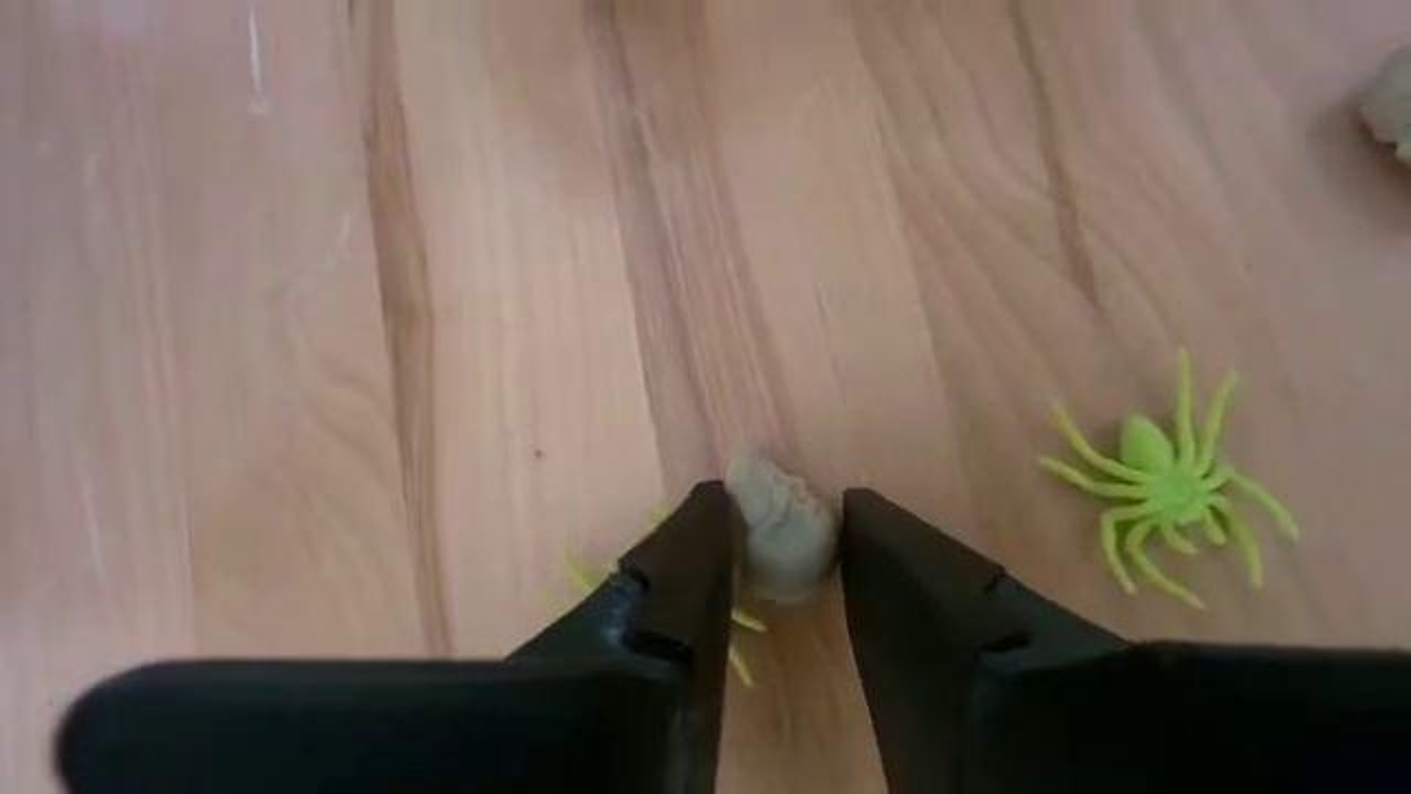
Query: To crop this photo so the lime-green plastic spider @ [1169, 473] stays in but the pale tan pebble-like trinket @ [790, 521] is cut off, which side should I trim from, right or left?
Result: Left
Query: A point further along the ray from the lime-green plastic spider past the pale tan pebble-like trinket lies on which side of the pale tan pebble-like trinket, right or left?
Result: Left
